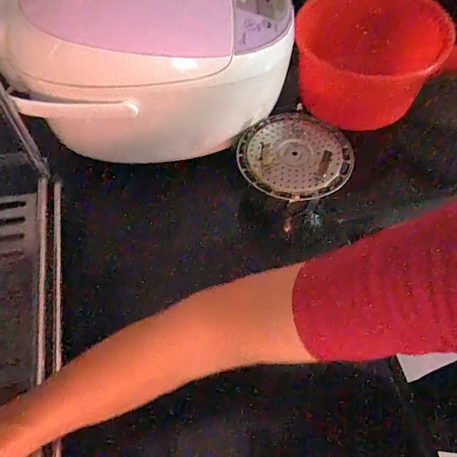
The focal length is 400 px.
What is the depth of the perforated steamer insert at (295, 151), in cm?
49.8
